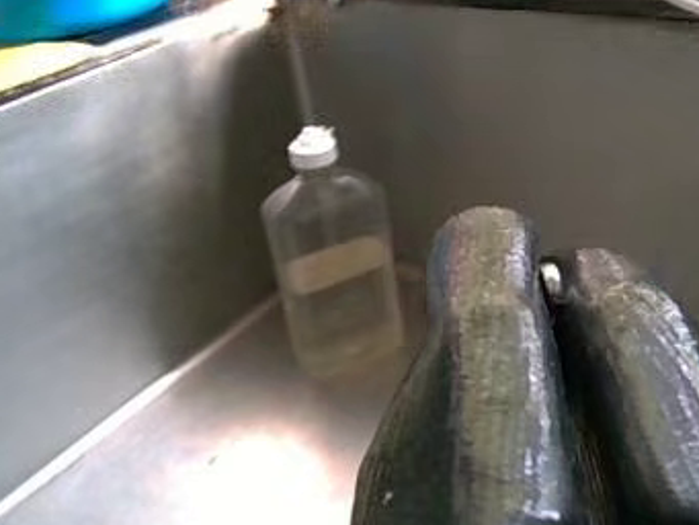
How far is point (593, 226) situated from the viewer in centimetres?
53.5

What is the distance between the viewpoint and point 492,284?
7.4 cm

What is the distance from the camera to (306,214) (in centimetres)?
52.4

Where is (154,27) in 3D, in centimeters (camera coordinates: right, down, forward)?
(-12.2, -15.0, 54.1)

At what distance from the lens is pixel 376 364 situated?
0.575m

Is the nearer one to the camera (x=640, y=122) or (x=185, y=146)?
(x=640, y=122)

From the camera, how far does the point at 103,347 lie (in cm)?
54.8

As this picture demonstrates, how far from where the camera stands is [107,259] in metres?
0.538

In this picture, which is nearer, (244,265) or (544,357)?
(544,357)

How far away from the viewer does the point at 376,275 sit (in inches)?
21.68

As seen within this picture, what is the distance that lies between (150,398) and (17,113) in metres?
0.207

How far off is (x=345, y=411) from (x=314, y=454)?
0.142 feet

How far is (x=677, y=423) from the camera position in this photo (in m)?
0.060

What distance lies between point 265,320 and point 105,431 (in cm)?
14.0

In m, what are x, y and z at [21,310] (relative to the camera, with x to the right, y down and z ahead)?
(-0.187, 0.027, 0.501)

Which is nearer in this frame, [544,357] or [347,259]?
[544,357]
